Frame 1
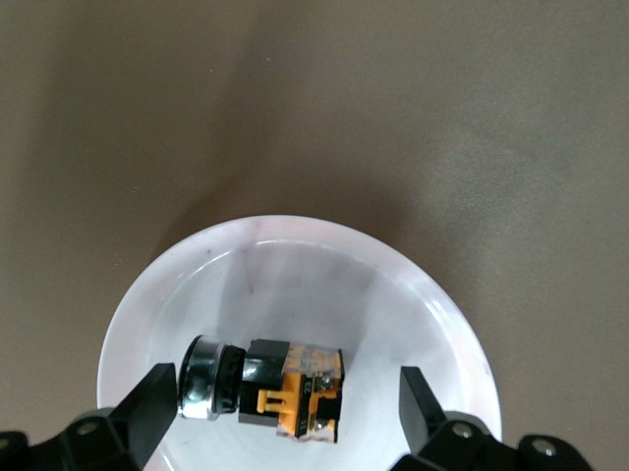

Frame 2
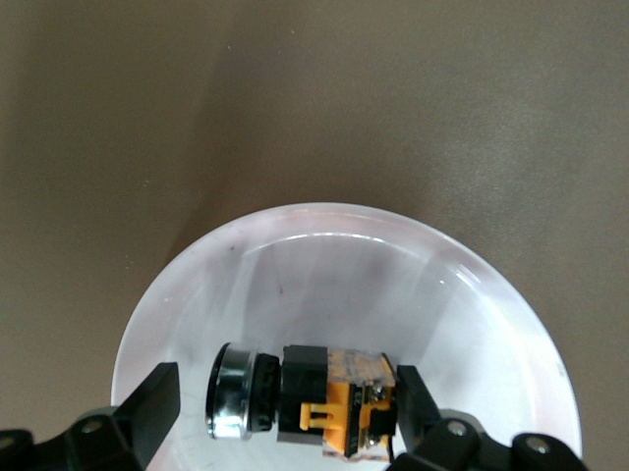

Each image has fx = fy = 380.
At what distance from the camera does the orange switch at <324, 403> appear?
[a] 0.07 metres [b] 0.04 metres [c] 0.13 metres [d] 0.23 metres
c
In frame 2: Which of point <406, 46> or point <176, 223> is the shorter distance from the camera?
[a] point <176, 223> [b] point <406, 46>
b
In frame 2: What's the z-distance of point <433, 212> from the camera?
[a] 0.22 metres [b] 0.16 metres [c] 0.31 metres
b
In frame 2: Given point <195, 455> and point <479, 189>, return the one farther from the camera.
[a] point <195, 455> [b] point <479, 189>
a
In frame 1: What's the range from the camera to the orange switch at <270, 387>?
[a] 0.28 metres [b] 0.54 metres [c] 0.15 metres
c
